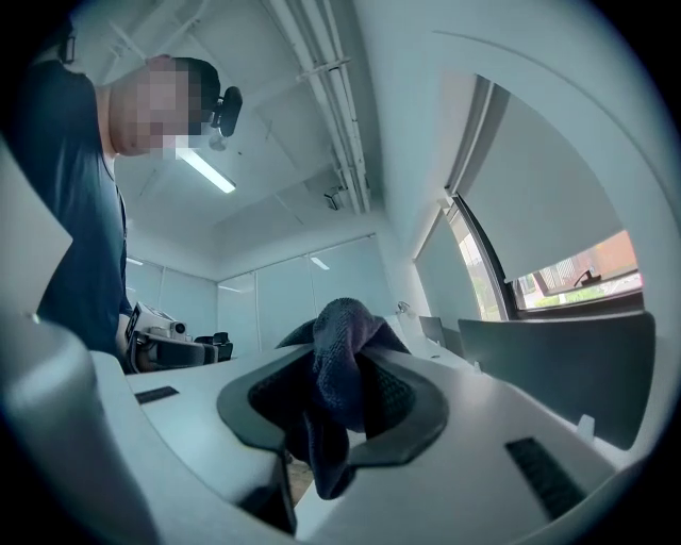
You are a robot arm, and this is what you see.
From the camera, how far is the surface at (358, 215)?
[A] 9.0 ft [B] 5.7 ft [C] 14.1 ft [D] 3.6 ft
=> A
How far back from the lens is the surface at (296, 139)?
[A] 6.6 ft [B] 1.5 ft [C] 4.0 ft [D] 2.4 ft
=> A
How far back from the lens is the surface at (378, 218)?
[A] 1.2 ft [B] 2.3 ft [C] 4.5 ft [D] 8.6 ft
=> D
